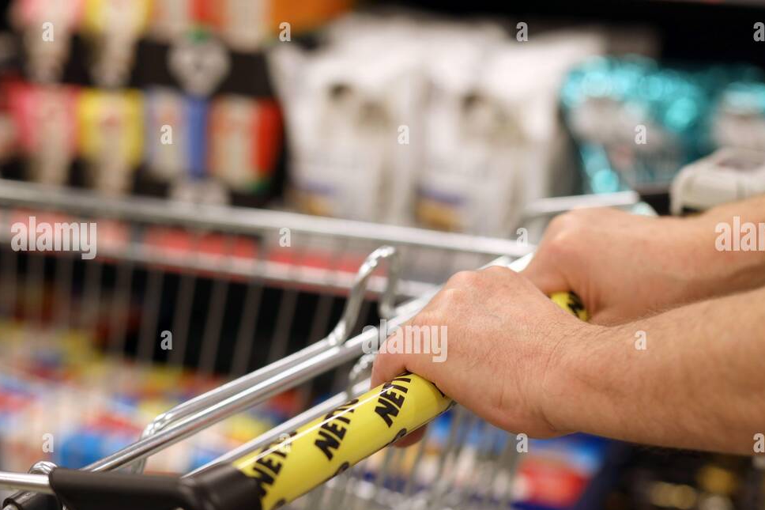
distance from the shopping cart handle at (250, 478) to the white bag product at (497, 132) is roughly 3.9ft
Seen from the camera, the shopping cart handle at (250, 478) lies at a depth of 2.9ft.
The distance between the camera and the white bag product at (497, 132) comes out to 6.6ft.
